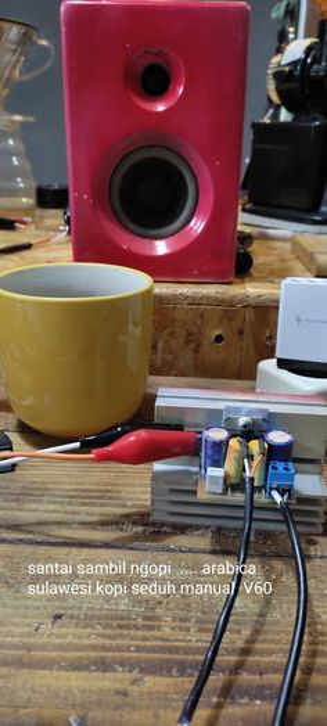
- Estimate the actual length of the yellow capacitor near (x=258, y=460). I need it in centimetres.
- Best guess, 1.9 cm.
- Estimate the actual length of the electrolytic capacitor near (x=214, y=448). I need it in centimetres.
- Best guess, 2.1 cm.
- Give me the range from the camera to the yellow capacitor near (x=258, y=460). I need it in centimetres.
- Somewhere near 39.9 cm.
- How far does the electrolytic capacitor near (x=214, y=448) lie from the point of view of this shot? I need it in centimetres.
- Roughly 40.2 cm from the viewpoint.
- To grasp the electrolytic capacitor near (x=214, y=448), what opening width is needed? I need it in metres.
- 0.010 m, roughly.
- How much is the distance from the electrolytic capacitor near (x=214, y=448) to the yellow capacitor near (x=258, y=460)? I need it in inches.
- roughly 0.8 in
